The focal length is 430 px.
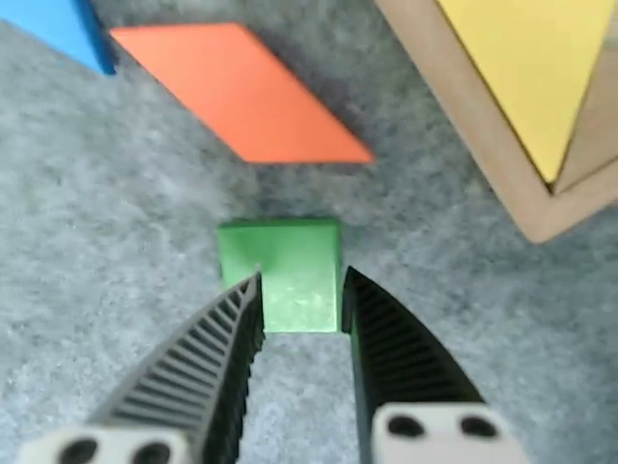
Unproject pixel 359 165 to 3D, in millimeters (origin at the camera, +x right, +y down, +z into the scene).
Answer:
(15, -19, 126)

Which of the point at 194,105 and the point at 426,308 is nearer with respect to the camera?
the point at 194,105

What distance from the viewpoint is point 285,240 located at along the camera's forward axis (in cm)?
12.5

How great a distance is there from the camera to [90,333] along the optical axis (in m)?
0.156

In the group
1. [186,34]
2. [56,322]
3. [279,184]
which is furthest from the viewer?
[56,322]

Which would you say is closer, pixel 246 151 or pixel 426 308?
pixel 246 151

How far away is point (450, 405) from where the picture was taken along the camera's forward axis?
0.078m

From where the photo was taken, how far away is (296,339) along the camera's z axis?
14.7 centimetres

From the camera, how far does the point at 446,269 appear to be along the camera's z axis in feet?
0.438

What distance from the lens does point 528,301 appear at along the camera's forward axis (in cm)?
13.5

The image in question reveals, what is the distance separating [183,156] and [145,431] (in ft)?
0.264

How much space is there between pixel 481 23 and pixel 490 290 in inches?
2.97

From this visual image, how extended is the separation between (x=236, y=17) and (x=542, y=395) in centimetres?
15.0

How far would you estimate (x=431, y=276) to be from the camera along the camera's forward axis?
13.5 centimetres

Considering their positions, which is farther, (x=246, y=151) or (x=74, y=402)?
(x=74, y=402)

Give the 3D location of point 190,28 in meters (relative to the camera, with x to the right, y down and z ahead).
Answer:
(-0.029, -0.051, 0.109)

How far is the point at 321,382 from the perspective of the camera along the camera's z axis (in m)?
0.152

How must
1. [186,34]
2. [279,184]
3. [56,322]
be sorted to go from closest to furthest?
[186,34]
[279,184]
[56,322]

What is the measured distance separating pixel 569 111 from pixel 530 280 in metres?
0.051

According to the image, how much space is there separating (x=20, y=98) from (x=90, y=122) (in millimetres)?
22

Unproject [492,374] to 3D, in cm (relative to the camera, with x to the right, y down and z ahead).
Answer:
(6.1, 4.7, 14.5)

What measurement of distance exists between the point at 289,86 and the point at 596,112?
0.249ft

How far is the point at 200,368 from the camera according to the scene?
0.089m
